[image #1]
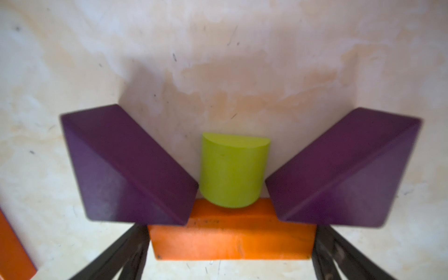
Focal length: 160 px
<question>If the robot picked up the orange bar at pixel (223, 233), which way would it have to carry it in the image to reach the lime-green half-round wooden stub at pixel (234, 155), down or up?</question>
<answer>up</answer>
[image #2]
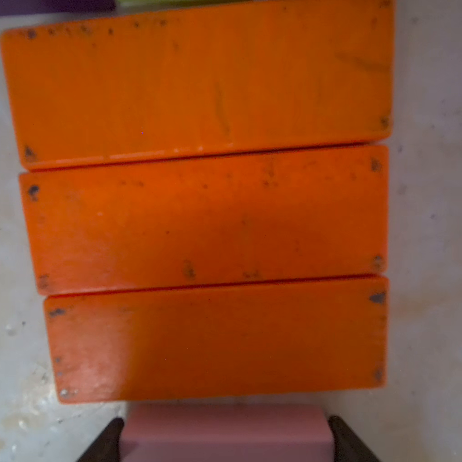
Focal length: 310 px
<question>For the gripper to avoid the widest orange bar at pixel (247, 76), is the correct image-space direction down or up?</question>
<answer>down</answer>
